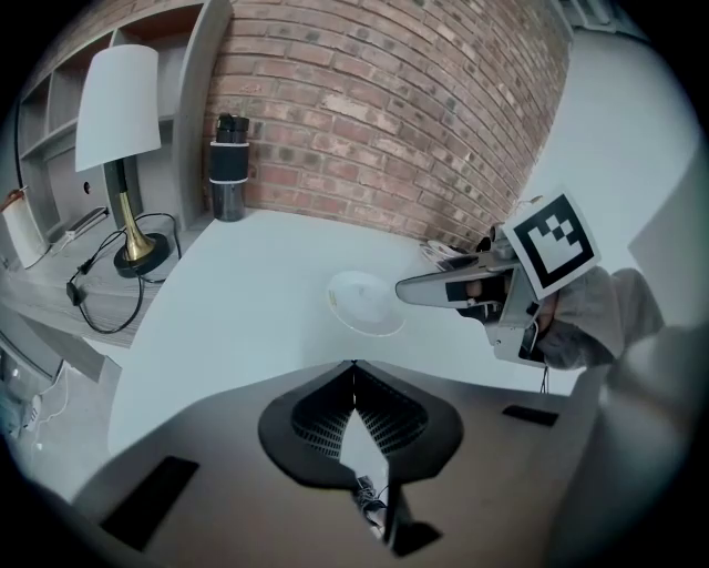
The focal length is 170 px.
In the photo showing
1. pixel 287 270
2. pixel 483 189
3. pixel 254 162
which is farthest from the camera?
pixel 483 189

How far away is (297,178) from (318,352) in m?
0.466

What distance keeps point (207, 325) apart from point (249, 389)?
18.6 cm

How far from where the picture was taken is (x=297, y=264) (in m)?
0.323

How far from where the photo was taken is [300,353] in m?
0.198

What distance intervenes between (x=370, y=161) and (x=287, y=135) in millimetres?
248

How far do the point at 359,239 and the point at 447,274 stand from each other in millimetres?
383

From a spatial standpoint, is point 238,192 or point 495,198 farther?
point 495,198

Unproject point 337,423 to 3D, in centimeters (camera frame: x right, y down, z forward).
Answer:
(-0.9, 8.1, 7.8)

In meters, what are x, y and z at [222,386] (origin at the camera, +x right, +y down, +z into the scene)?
(-0.141, 0.114, 0.135)

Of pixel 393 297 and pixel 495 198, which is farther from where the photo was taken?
pixel 495 198

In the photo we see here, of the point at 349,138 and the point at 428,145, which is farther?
the point at 428,145

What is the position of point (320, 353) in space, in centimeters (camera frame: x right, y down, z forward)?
(-4.2, 9.4, 20.6)

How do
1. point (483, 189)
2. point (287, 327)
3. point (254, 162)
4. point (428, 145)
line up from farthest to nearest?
1. point (483, 189)
2. point (428, 145)
3. point (254, 162)
4. point (287, 327)

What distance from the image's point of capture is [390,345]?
0.247 m

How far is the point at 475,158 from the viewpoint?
1.563ft

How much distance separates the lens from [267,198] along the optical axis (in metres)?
0.443

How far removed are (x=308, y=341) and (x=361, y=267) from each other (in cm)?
22.1

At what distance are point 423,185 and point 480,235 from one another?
0.515 meters

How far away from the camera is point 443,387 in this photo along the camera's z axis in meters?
0.060

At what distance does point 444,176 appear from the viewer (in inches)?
20.36

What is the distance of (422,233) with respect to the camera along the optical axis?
678mm

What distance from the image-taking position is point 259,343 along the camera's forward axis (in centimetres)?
18.8
